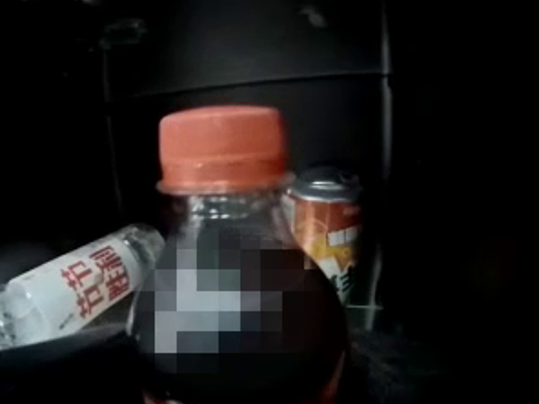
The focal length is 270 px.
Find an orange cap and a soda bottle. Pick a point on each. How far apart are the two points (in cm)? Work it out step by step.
Orange cap: at (224, 150), depth ≈ 6.1 cm
Soda bottle: at (235, 337), depth ≈ 6.1 cm
Gap across the image ≈ 4.4 cm
Depth gap = 6.1 − 6.1 = 0.0 cm
Straight-line distance = √(gap across the image² + depth gap²) = √(4.4² + 0.0²) = 4.4 cm
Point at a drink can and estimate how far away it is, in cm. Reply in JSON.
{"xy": [328, 219], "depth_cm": 20.7}
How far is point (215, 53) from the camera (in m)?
0.252
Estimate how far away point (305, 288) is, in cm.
6.9
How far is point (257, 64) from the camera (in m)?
0.243
